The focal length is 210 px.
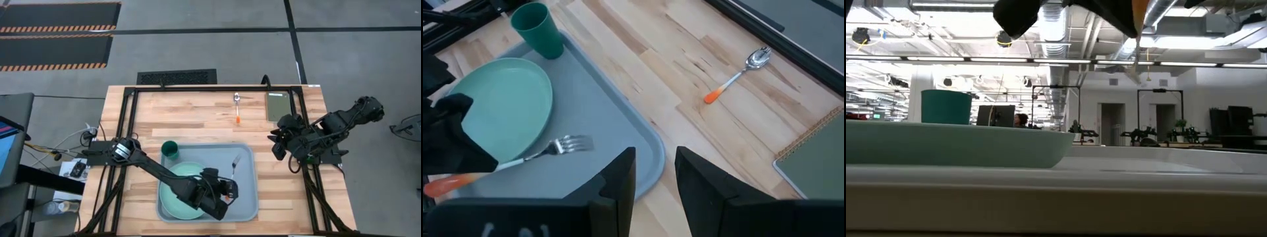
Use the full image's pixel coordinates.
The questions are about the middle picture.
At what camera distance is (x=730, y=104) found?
41.1 centimetres

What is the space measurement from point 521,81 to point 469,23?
264mm

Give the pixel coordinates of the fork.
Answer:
(557, 146)

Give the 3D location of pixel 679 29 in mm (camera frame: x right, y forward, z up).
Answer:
(100, 498, 213)

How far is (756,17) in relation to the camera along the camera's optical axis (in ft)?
1.534

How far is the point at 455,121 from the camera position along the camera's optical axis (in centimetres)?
25.1

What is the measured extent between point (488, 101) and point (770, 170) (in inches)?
23.09

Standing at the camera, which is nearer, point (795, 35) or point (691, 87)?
point (691, 87)

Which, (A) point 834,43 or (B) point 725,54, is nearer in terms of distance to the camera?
(B) point 725,54

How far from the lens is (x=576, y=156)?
1.324 feet

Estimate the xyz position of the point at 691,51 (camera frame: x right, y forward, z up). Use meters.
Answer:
(0.122, 0.470, 0.151)

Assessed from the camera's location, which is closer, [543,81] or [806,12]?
[543,81]

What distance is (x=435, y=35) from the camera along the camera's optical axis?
57.1 centimetres

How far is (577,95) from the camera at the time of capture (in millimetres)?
457

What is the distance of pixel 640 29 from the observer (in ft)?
1.679

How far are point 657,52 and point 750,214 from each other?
1.530ft

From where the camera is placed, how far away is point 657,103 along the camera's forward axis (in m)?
0.430

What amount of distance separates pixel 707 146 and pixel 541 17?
1.429ft
